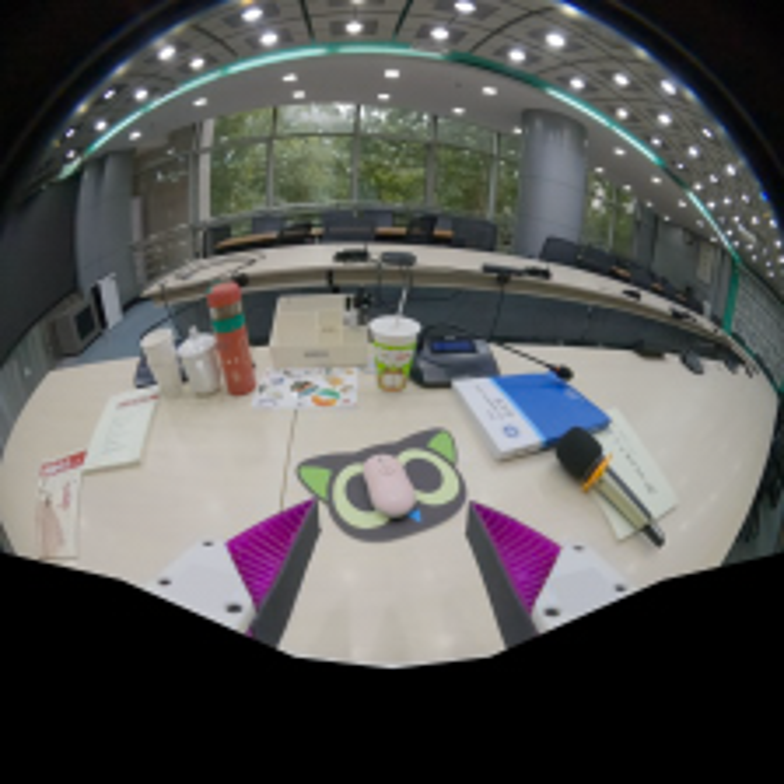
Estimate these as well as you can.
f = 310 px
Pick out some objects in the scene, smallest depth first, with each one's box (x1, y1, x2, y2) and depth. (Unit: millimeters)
- pink computer mouse: [364, 455, 416, 518], 376 mm
- black microphone: [556, 427, 665, 546], 393 mm
- white paper booklet: [592, 410, 676, 539], 438 mm
- red bottle: [206, 284, 256, 396], 459 mm
- cat-shaped mouse pad: [298, 430, 466, 542], 465 mm
- green and white cup: [371, 315, 420, 392], 516 mm
- blue and white book: [452, 374, 609, 458], 521 mm
- sticker sheet: [252, 368, 360, 410], 601 mm
- beige box: [270, 294, 368, 368], 685 mm

